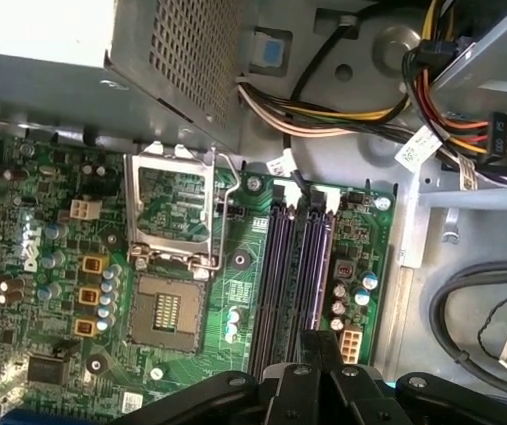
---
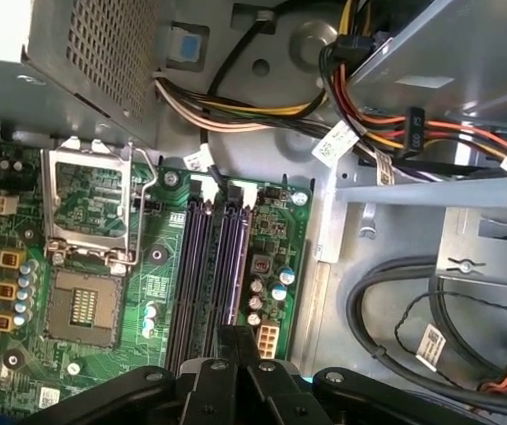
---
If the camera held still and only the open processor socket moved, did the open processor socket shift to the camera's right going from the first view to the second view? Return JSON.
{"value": "no"}
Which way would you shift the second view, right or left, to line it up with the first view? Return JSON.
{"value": "right"}
